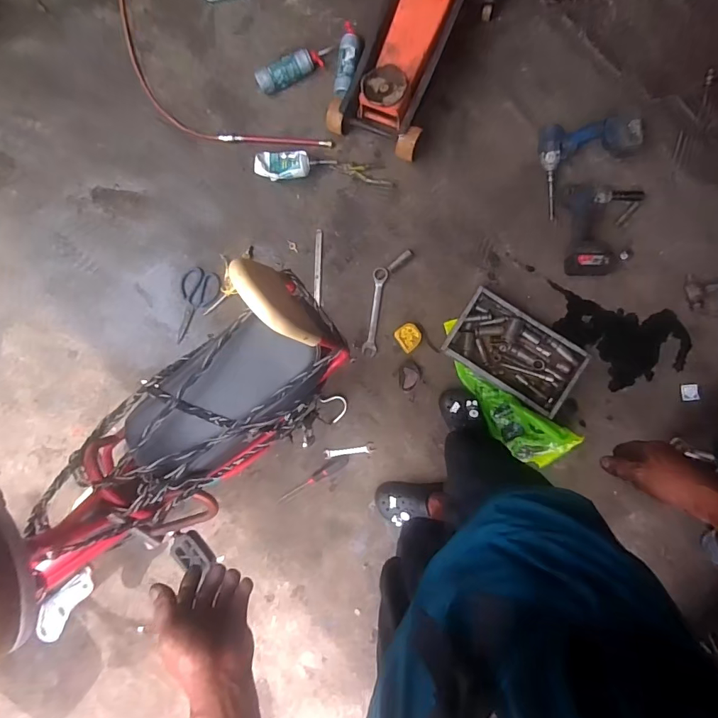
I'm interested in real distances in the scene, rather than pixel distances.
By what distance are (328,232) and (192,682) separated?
1096 millimetres

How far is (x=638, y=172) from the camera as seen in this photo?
1151 mm

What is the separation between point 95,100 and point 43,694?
5.871 feet

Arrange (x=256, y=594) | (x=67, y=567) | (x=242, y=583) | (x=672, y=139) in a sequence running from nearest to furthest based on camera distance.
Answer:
1. (x=242, y=583)
2. (x=67, y=567)
3. (x=672, y=139)
4. (x=256, y=594)

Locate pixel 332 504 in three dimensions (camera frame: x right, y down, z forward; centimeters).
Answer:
(-7.4, 40.9, 128.9)

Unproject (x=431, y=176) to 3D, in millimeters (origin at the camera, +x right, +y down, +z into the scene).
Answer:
(202, -511, 1224)

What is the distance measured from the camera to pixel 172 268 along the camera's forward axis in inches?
53.55

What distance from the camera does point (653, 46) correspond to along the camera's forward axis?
3.683ft

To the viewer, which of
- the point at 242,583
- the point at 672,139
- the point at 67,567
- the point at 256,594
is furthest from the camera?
the point at 256,594

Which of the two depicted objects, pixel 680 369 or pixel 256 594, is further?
pixel 256 594

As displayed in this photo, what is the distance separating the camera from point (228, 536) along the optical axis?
132.8 cm

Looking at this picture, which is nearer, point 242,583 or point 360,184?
point 242,583

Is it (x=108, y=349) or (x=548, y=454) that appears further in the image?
(x=108, y=349)

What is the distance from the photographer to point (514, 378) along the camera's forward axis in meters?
1.199

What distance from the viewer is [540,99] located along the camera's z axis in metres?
1.207

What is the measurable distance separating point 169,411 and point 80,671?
1.222 meters

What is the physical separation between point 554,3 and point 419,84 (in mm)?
456

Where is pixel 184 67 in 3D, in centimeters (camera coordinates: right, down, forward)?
(-52.9, -89.0, 134.5)

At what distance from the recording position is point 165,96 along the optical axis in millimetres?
1364

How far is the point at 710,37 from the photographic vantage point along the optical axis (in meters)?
1.196

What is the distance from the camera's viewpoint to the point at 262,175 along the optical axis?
1.274m

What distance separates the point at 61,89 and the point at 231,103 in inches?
21.19

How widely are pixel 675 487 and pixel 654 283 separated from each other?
36.76 inches
